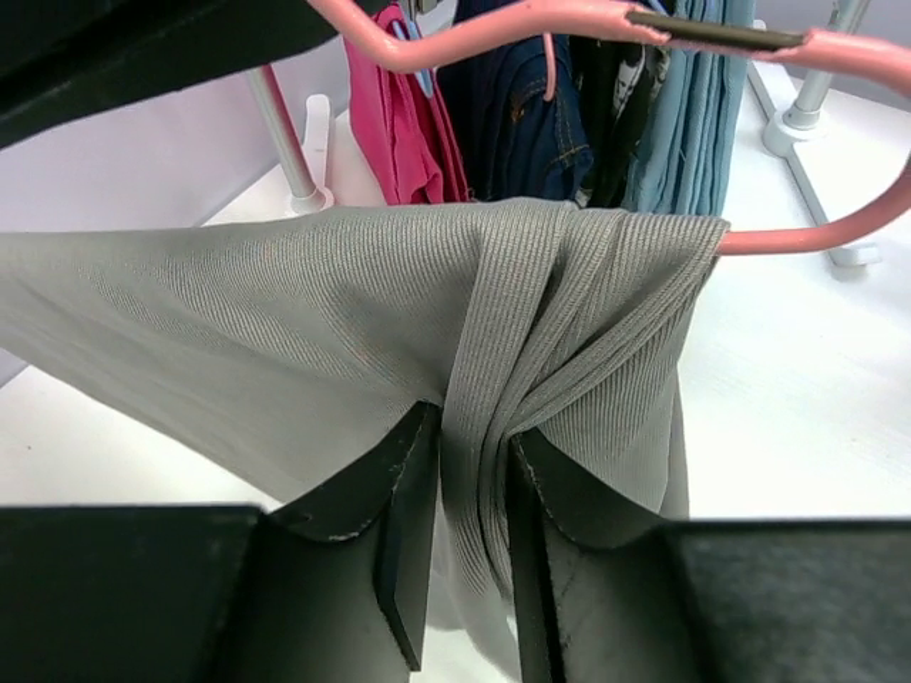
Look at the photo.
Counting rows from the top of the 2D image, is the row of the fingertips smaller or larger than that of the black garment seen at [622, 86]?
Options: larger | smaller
larger
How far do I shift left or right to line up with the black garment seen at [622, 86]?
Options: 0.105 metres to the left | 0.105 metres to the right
0.105 metres to the right
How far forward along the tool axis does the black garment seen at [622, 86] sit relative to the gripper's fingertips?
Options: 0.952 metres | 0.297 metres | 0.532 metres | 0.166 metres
0.297 metres
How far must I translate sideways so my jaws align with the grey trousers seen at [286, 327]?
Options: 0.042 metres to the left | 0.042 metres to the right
0.042 metres to the left
